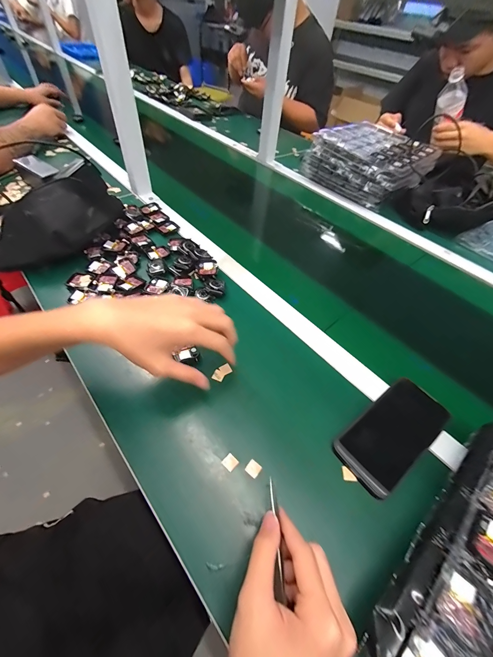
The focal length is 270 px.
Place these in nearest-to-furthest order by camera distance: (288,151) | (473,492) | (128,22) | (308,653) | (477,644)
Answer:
(308,653) < (477,644) < (473,492) < (288,151) < (128,22)

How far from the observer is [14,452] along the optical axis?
96.5 cm

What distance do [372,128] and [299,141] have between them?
0.24 metres

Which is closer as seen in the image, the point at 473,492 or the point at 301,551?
the point at 301,551

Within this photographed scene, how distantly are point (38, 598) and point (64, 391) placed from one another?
918mm

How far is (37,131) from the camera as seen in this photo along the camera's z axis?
2.759 feet

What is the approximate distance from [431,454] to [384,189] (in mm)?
656

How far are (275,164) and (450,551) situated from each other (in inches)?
38.44

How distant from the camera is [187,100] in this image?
1248 mm

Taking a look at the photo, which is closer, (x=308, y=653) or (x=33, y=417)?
(x=308, y=653)

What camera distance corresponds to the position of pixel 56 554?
367 millimetres

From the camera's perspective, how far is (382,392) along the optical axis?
38.1 cm

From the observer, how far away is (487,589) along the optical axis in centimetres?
23.7

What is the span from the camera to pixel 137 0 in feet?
4.83

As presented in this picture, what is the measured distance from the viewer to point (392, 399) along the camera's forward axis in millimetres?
371

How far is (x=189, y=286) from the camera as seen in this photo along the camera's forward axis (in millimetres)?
493

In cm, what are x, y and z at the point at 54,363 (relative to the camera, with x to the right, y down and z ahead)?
(-79.2, 14.6, 112.1)

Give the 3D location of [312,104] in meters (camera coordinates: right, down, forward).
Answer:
(0.298, -1.006, 1.222)

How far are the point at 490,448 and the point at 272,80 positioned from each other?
92.5 cm

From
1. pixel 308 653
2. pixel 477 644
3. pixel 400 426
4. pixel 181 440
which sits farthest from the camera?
pixel 181 440

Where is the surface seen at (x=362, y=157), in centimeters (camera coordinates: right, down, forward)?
(30.3, -44.4, 70.7)

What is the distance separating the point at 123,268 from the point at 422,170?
0.89 metres

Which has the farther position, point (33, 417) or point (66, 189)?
point (33, 417)
